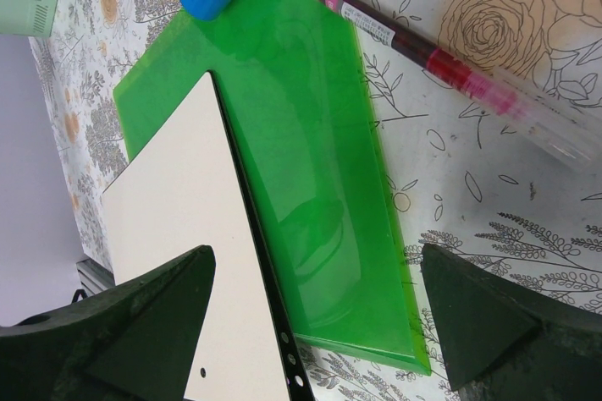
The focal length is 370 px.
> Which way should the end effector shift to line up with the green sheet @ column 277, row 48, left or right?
Should be left.
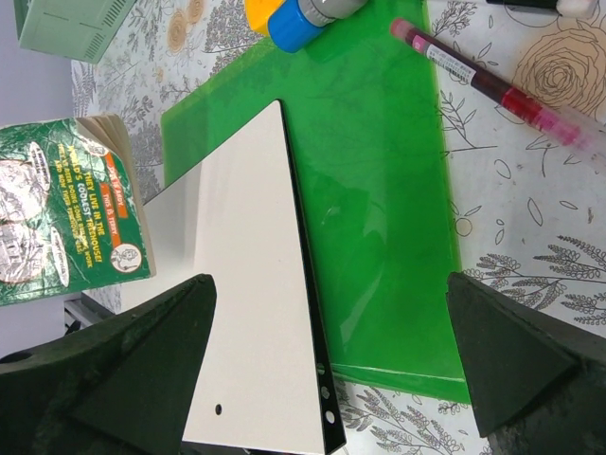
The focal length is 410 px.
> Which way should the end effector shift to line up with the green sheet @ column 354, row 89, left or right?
Should be right.
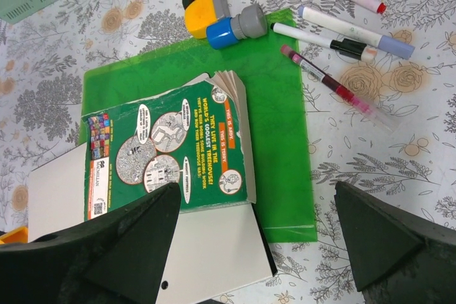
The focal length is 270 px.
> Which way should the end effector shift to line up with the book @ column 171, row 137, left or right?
Should be left.
